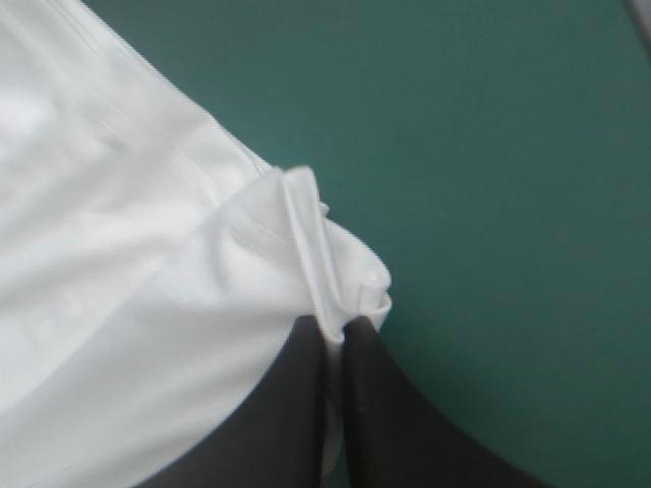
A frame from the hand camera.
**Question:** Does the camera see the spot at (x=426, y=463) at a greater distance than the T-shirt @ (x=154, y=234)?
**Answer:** No

